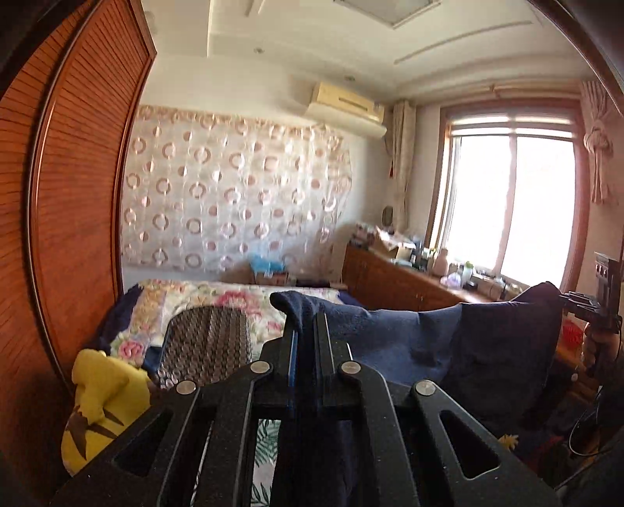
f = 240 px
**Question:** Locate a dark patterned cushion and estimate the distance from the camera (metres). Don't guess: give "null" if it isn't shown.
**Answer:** [206, 343], 0.44 metres

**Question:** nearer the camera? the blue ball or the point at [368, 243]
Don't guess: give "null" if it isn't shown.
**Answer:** null

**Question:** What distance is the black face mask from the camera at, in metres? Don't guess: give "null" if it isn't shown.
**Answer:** null

